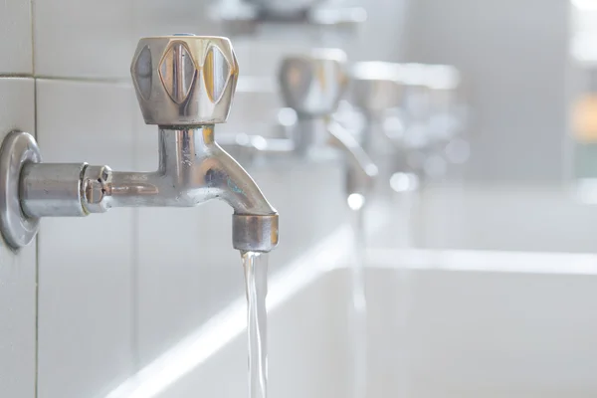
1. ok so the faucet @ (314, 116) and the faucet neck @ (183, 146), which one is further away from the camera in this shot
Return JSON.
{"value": "faucet"}
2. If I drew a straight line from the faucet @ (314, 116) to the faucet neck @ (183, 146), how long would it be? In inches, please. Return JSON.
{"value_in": 15.2}
